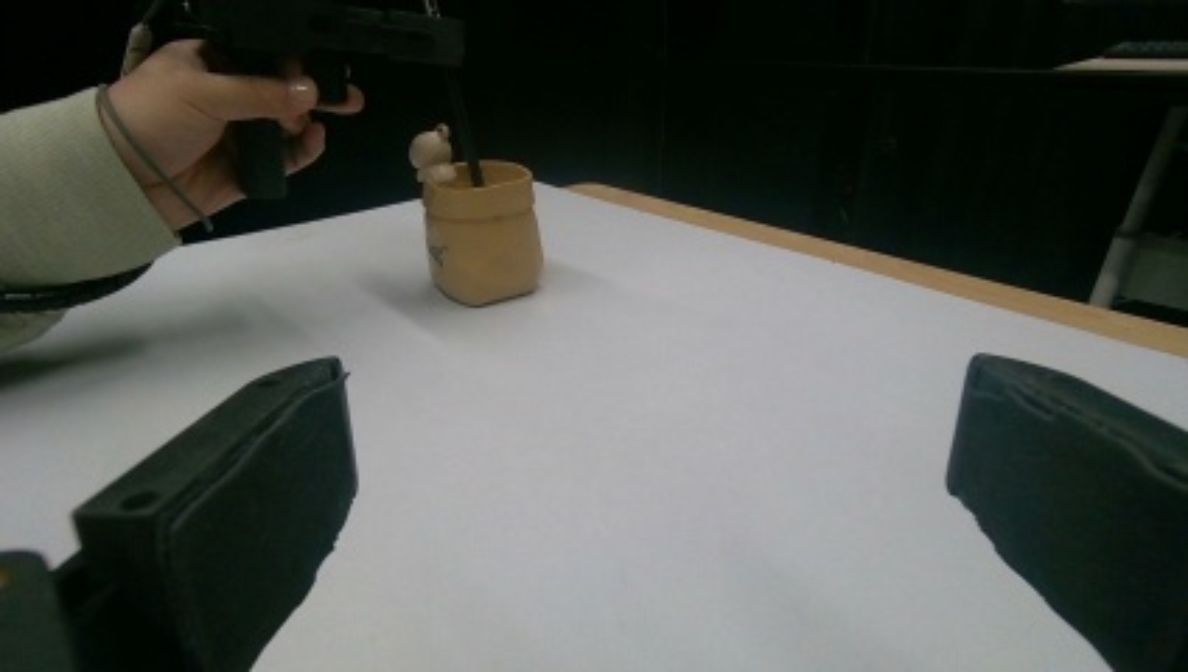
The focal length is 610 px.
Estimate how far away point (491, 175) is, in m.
0.41
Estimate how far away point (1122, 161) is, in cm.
158.1
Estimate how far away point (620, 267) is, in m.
0.45
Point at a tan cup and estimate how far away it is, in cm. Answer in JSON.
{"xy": [480, 217], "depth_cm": 36.4}
